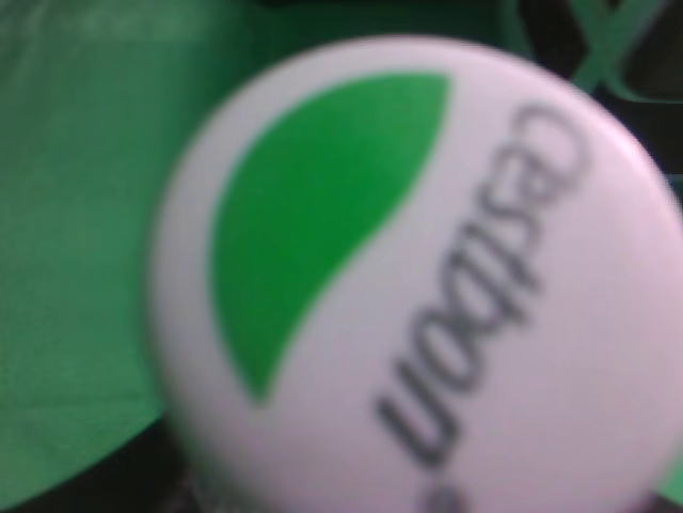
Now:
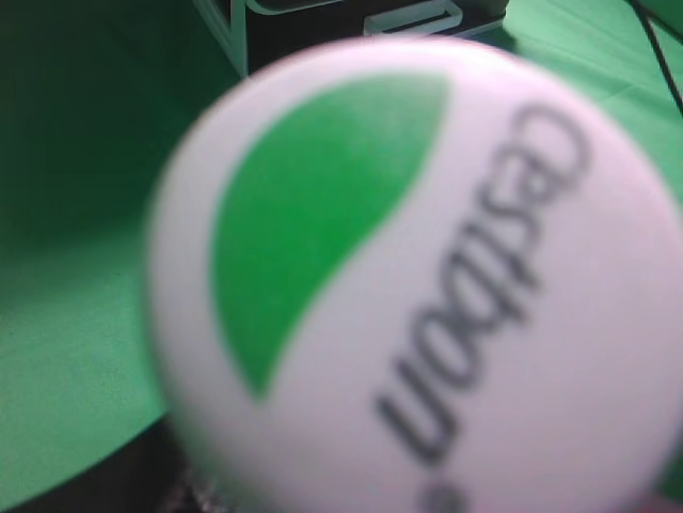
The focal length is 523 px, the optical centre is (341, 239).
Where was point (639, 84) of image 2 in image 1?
out of view
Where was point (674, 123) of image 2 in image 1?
out of view
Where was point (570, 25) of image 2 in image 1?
out of view
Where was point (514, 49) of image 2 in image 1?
out of view
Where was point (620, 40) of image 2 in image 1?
out of view
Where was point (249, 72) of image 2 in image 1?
hidden
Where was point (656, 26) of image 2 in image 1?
out of view
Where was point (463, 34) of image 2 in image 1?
out of view
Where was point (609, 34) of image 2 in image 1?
out of view
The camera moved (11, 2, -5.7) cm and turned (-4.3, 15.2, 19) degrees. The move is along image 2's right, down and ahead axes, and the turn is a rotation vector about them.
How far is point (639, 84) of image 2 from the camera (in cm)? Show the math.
Match in image 1: out of view, so can't triangulate
Estimated depth ≈ 62.7 cm
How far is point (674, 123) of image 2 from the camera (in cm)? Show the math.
Match in image 1: out of view, so can't triangulate
Estimated depth ≈ 60.1 cm
